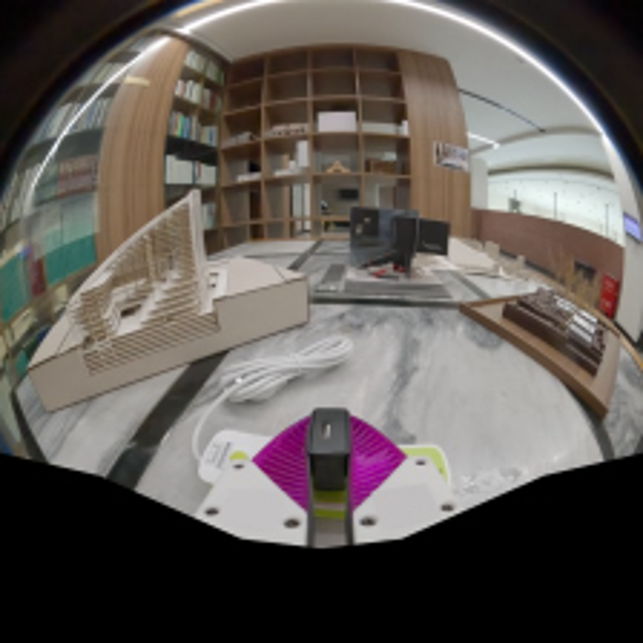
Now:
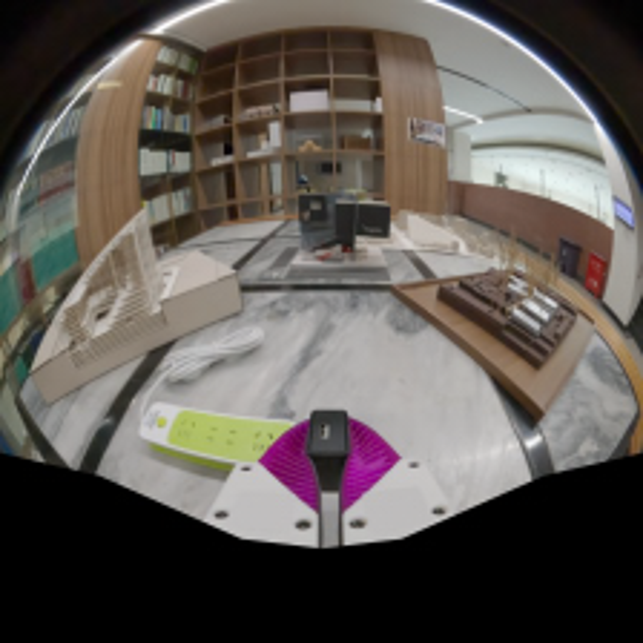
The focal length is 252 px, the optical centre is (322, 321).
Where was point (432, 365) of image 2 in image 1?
[521, 378]
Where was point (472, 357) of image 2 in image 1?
[547, 368]
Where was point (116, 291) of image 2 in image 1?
[150, 285]
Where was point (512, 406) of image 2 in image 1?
[584, 408]
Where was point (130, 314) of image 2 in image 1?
[172, 311]
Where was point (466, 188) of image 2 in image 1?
[483, 214]
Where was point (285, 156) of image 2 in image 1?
[313, 177]
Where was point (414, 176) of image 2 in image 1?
[440, 202]
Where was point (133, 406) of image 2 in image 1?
[175, 431]
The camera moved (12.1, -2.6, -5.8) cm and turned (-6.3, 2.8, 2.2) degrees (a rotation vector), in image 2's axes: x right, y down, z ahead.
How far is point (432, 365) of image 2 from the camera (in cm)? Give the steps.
Same point in image 1: (521, 378)
Lens distortion: too large to triangulate
Estimated depth ≈ 36.2 cm
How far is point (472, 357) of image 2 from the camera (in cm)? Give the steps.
Same point in image 1: (547, 368)
Lens distortion: too large to triangulate
Estimated depth ≈ 36.5 cm
